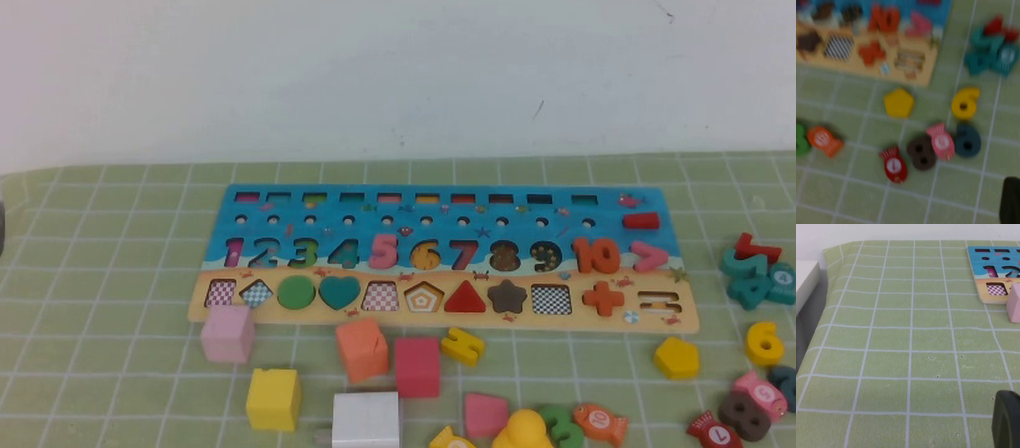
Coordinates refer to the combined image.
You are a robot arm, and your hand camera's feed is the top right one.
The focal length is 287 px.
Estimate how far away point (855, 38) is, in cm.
39.5
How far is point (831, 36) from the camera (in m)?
0.40
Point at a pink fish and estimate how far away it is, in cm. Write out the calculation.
Pixel: (941, 141)
Edge pixels: (934, 125), (949, 159)
Size in pixels = √((949 - 934)² + (159 - 125)²) = 37 px
Physical size ≈ 4.4 cm
Depth = focal length × physical size / size in pixels = 287 × 4.4 / 37 = 34.1 cm
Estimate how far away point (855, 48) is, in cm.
39.2
